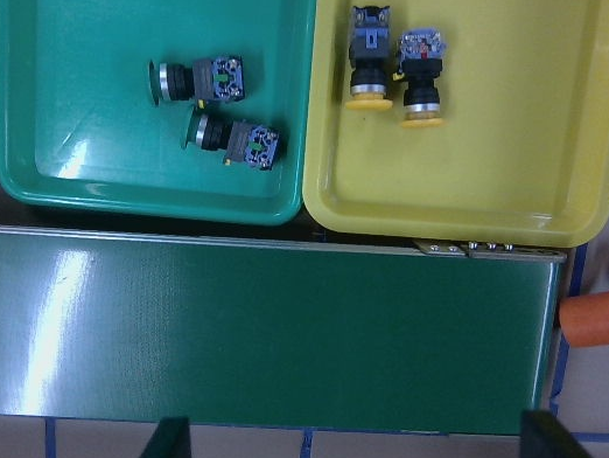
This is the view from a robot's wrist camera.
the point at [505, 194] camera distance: 480 mm
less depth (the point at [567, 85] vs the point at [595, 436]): The point at [567, 85]
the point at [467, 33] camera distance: 454 mm
